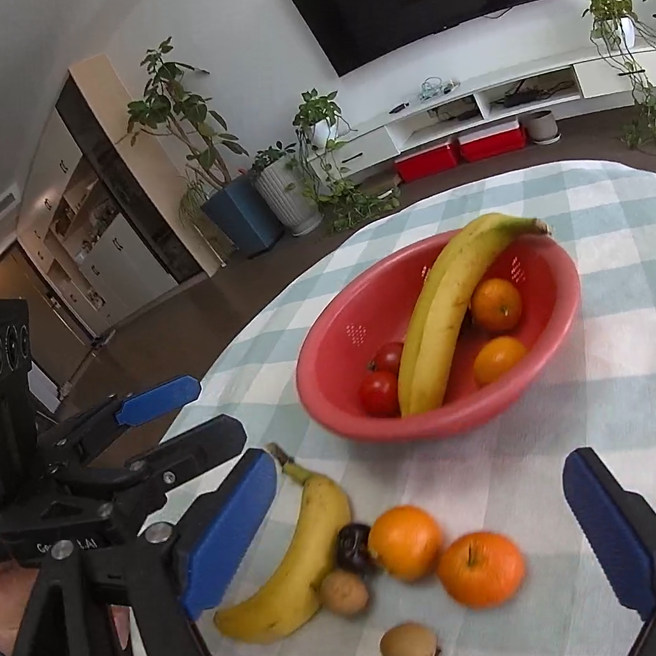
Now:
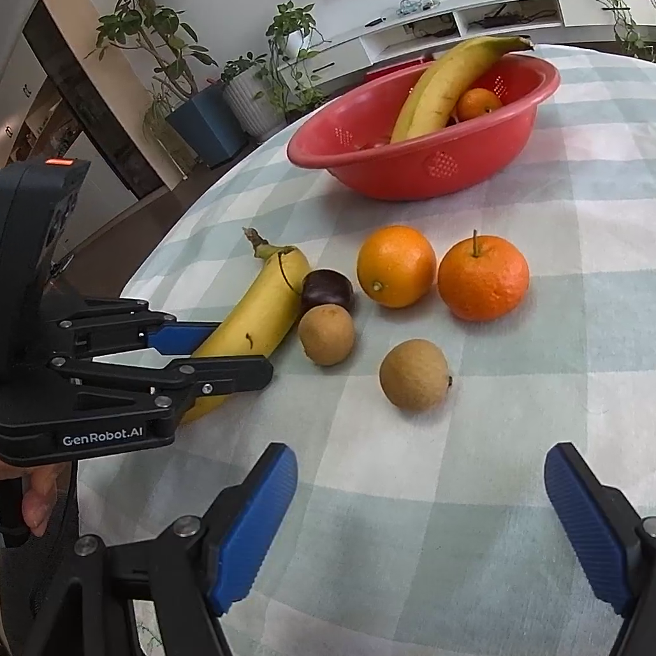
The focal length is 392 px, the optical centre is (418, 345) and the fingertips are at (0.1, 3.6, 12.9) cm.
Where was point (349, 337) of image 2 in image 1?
[361, 603]
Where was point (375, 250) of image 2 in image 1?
[385, 533]
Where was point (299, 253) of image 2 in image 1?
[322, 480]
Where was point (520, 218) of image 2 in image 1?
[528, 478]
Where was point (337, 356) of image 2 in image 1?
[353, 615]
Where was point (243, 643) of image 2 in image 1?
out of view
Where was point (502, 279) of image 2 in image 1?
[495, 580]
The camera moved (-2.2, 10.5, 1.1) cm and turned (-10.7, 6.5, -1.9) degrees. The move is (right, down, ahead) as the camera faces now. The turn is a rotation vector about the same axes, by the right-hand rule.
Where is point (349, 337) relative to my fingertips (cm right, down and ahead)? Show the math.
Same point in image 1: (361, 603)
Lens distortion: too large to triangulate
Depth ~ 17.9 cm
Right of the camera = (x - centre x) * depth / focal length = (349 - 418) * 17.9 / 392 = -3.2 cm
Down from the camera = (y - centre y) * depth / focal length = (337 - 345) * 17.9 / 392 = -0.4 cm
From the fingertips = (right, down, depth) - fingertips = (-3.2, -0.4, 17.9) - (0.1, 3.6, 12.9) = (-3.3, -4.0, 5.0) cm
Would the fingertips close on that exact spot? no
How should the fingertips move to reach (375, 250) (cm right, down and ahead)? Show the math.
Same point in image 1: (385, 533)
Lens distortion: too large to triangulate
Depth ~ 17.7 cm
Right of the camera = (x - centre x) * depth / focal length = (375 - 418) * 17.7 / 392 = -1.9 cm
Down from the camera = (y - centre y) * depth / focal length = (250 - 345) * 17.7 / 392 = -4.3 cm
From the fingertips = (right, down, depth) - fingertips = (-1.9, -4.3, 17.7) - (0.1, 3.6, 12.9) = (-2.0, -7.9, 4.8) cm
Would the fingertips close on that exact spot? no
